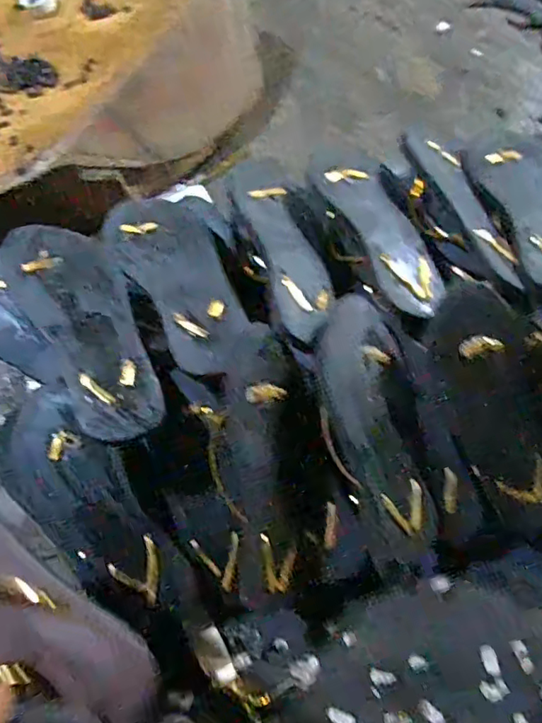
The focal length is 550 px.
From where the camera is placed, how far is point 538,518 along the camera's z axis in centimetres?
51.0

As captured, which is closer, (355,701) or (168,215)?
(355,701)

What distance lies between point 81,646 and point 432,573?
12.76 inches

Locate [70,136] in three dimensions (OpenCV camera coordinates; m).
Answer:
(-0.223, -0.250, 0.658)

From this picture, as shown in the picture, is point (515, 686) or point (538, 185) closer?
point (515, 686)

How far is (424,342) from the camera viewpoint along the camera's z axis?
0.50 metres

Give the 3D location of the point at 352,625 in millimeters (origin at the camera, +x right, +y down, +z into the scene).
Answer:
(79, 254, 506)

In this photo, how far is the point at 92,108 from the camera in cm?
66.4

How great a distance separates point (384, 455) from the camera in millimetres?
481

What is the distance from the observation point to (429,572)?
51.3 cm

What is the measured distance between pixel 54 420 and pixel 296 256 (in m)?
0.27

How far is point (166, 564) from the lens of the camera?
50.5 cm

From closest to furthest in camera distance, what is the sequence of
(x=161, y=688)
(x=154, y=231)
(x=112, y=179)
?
(x=161, y=688) → (x=154, y=231) → (x=112, y=179)

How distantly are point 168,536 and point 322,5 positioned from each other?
79.9cm

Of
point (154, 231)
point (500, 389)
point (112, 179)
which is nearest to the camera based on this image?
point (500, 389)

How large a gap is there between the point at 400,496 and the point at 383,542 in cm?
6.7

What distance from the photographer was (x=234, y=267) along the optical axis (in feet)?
1.75

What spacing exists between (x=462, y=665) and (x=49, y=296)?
515 millimetres

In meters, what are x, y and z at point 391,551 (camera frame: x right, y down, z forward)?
(0.118, 0.185, 0.518)

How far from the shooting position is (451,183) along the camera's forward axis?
0.58 m

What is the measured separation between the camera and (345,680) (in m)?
0.49

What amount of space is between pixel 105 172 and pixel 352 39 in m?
0.43

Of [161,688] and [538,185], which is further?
[538,185]
